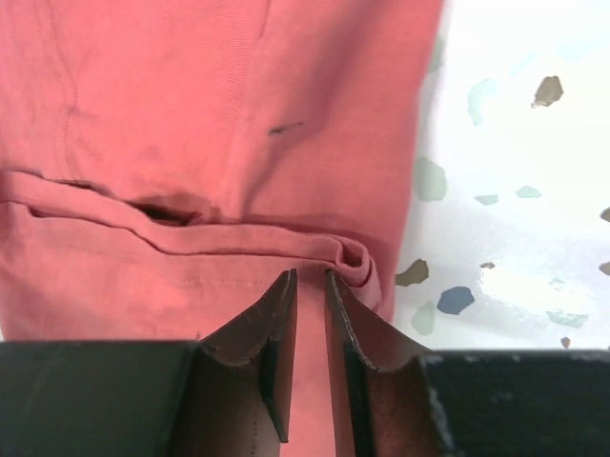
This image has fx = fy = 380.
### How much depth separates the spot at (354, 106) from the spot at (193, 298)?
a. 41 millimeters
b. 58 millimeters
a

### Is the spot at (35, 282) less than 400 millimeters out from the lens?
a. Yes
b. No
a

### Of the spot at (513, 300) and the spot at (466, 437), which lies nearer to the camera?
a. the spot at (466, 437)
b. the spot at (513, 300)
a

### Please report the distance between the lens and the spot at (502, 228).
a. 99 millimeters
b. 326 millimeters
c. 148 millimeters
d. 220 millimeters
c

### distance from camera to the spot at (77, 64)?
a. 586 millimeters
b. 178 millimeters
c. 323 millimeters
b

